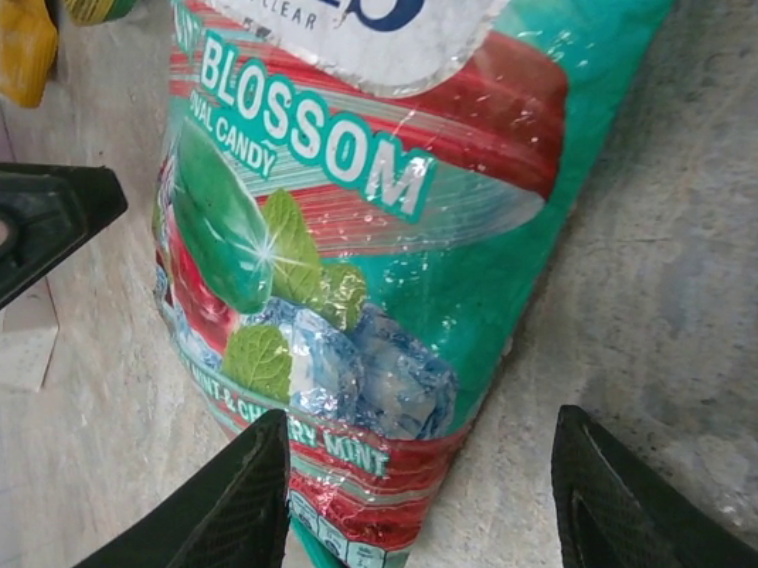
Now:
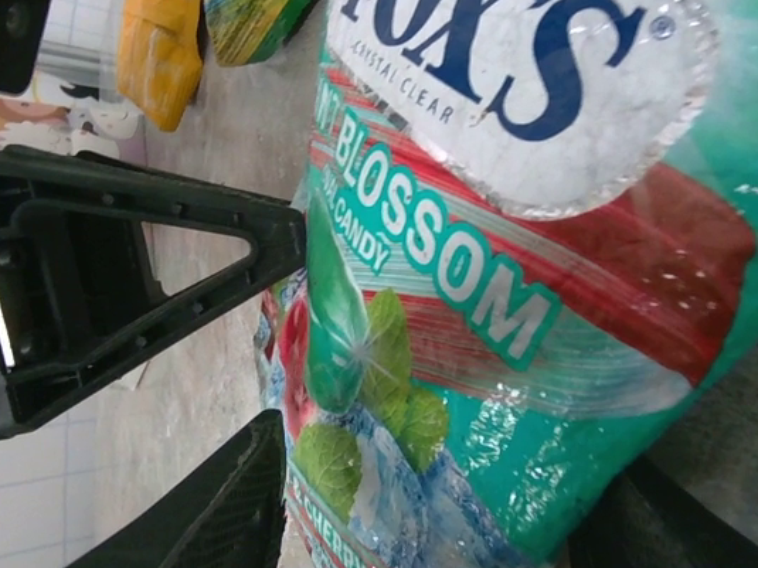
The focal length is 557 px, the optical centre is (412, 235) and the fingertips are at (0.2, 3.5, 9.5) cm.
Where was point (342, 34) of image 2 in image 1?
out of view
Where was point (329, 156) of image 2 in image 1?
[194, 82]
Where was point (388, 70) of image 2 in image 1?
out of view
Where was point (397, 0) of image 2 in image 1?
out of view
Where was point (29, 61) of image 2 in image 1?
out of view
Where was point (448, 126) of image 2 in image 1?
[314, 31]
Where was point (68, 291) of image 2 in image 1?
out of view
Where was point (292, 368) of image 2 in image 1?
[188, 297]
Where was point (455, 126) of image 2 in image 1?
[320, 30]
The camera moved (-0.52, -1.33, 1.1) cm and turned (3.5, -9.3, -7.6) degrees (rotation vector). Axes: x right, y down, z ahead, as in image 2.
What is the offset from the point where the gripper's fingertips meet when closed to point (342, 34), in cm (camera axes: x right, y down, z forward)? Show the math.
Match in image 1: out of view, so can't triangulate
Depth ≈ 11.1 cm
Right of the camera = (x − centre x) × depth / focal length = (342 − 412) × 11.1 / 557 = -1.4 cm
Down from the camera = (y − centre y) × depth / focal length = (34 − 235) × 11.1 / 557 = -4.0 cm
Offset = (right, down, depth) − fingertips = (-1.4, -4.0, 11.1) − (0.2, 3.5, 9.5) = (-1.6, -7.5, 1.6) cm
Between the fingers? no
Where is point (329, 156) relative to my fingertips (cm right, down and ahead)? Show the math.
Match in image 1: (194, 82)
Lens distortion: small
Corrected for the turn = (194, 82) rotated by (-3.5, 9.3, 7.6) degrees = (313, 104)
Disparity in y = 104 − 156 = -52 px
Pixels from centre = 104 − 235 = -131 px
Depth = (focal length × move down − pixels from centre × move ahead) / disparity = (557 × (-1.33) − (-131) × 1.1) / (-52) = (-740.81 − (-144.1)) / (-52) = -596.71 / (-52) = 11.5 cm
Right of the camera = (x − centre x) × depth / focal length = (329 − 412) × 11.5 / 557 = -1.7 cm
Down from the camera = (y − centre y) × depth / focal length = (156 − 235) × 11.5 / 557 = -1.6 cm
Offset = (right, down, depth) − fingertips = (-1.7, -1.6, 11.5) − (0.2, 3.5, 9.5) = (-1.9, -5.1, 2.0) cm
Between the fingers? no
